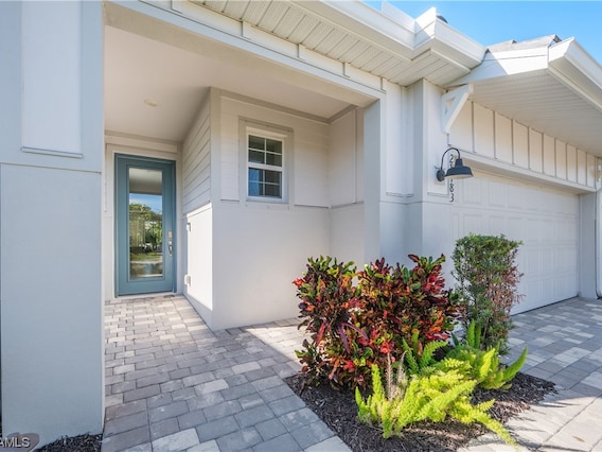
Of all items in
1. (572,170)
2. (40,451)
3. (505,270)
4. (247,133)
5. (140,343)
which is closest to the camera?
(40,451)

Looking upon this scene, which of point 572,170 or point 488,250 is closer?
point 488,250

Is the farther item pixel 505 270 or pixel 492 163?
pixel 492 163

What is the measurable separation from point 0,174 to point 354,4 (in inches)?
114

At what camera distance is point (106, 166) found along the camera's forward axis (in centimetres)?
537

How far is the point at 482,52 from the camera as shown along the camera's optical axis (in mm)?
3206

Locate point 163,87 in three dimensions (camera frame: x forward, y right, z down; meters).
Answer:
(3.80, -1.85, -1.86)

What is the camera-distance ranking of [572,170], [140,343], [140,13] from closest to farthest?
[140,13]
[140,343]
[572,170]

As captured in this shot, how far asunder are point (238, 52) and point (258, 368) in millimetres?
2980

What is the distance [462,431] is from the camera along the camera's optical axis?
1959mm

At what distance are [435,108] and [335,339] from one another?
2.96 m

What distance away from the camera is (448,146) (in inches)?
142

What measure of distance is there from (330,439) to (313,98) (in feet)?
13.0

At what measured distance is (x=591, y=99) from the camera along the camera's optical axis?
12.1ft

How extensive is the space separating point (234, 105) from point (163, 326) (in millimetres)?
3319

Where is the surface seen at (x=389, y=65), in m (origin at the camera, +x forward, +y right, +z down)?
(3.10, 0.96, -1.75)

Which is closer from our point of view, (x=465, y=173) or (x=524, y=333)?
(x=465, y=173)

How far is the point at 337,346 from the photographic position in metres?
2.35

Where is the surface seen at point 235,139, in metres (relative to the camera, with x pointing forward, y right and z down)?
(4.02, -0.93, -1.23)

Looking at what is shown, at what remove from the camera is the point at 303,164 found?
4.65 metres

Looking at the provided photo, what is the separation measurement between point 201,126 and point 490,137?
4381 millimetres

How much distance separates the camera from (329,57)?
2938mm

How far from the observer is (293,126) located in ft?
14.8
